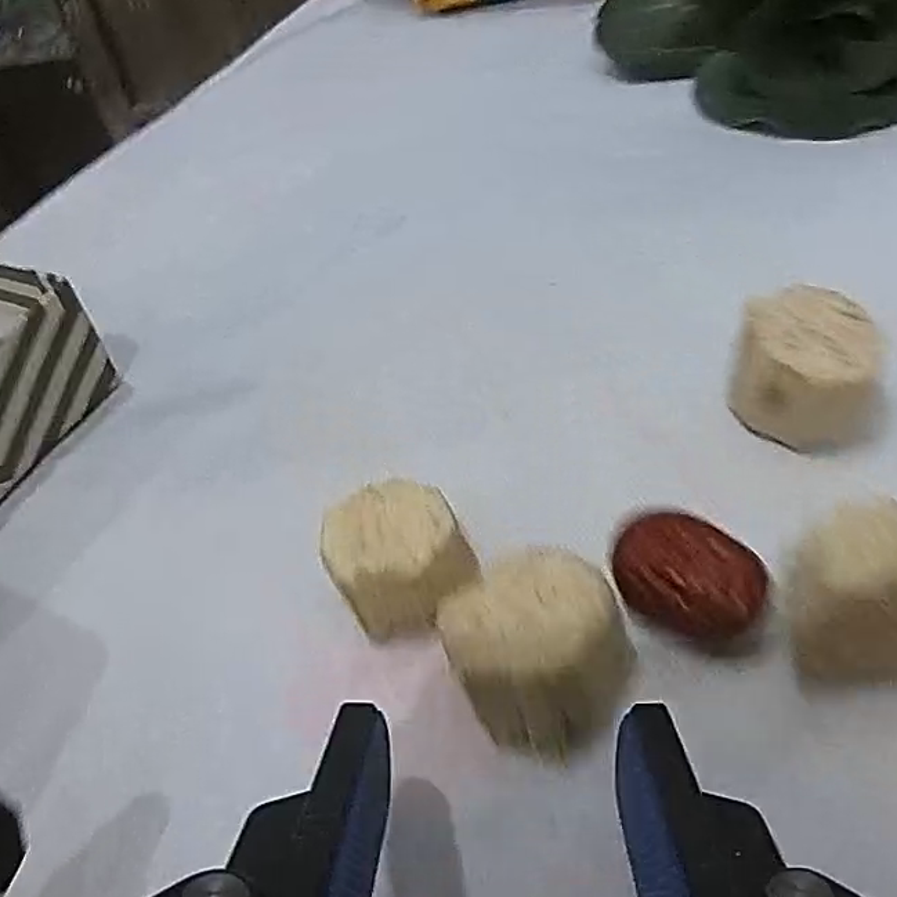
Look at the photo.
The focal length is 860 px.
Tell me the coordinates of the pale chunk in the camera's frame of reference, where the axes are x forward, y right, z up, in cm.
12.7, 0.8, -2.2

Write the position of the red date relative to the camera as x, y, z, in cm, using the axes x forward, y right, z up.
13.7, 3.3, -1.0

